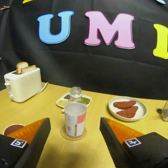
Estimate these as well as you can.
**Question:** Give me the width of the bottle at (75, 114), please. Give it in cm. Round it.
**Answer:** 5 centimetres.

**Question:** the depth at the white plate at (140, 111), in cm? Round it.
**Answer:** 38 centimetres.

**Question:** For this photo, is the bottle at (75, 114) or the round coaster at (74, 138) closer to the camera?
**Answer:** The bottle.

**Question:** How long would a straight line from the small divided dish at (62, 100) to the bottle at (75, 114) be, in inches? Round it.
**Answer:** 11 inches.

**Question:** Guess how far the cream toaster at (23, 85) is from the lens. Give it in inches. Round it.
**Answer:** 18 inches.

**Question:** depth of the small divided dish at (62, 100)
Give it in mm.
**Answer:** 496 millimetres.

